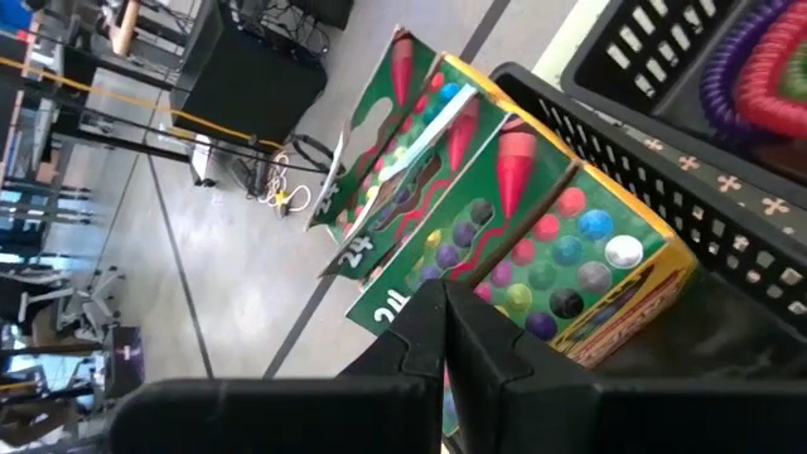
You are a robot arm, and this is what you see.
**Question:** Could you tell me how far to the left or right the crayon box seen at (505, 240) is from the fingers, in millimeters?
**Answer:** right: 18

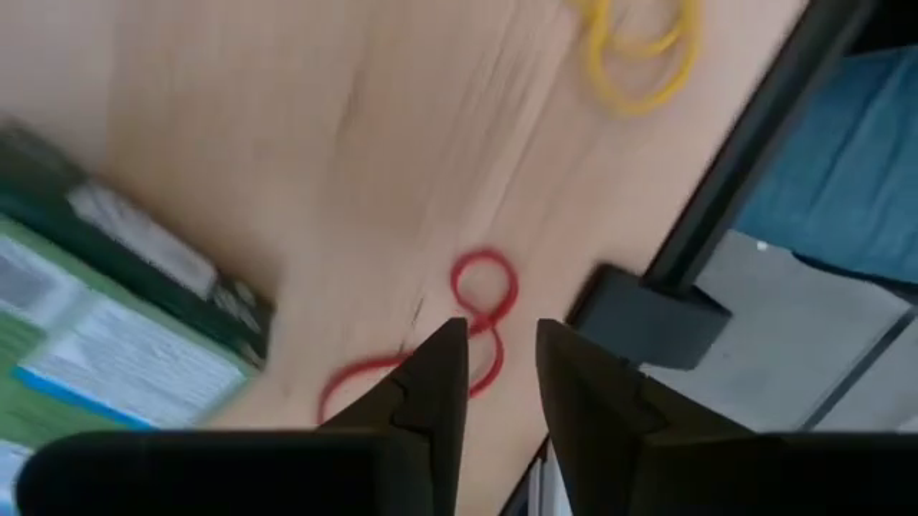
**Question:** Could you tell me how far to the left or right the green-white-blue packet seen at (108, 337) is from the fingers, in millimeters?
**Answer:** left: 83

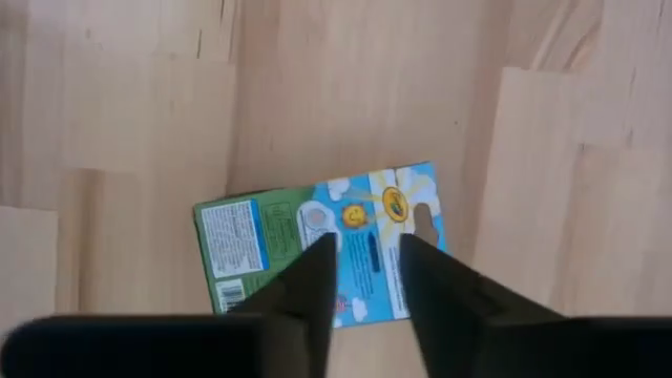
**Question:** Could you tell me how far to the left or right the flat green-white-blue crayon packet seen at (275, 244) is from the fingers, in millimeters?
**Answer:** left: 39

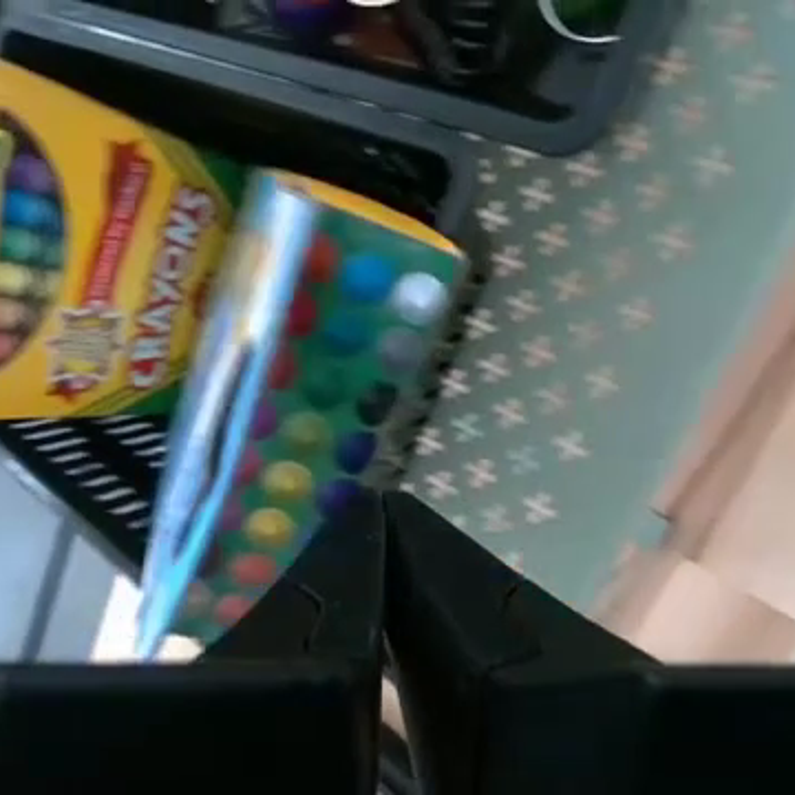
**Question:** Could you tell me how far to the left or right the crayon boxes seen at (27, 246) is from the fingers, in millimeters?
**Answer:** left: 69

